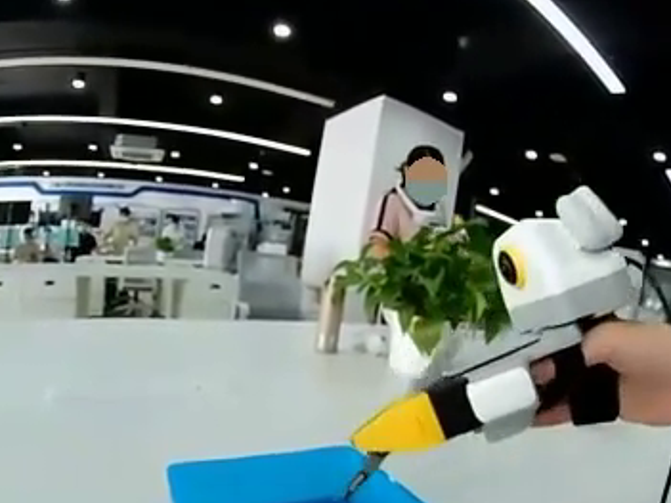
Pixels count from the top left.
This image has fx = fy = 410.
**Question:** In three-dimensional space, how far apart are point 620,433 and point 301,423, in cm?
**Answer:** 59.7 centimetres.

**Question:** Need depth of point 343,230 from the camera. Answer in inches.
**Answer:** 130.6 inches.

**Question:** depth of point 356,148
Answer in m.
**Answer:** 3.366 metres.

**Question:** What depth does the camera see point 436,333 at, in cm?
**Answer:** 73.4 centimetres.

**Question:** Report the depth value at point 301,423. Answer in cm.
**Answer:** 49.7 centimetres.

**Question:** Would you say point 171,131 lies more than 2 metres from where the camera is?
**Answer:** Yes.

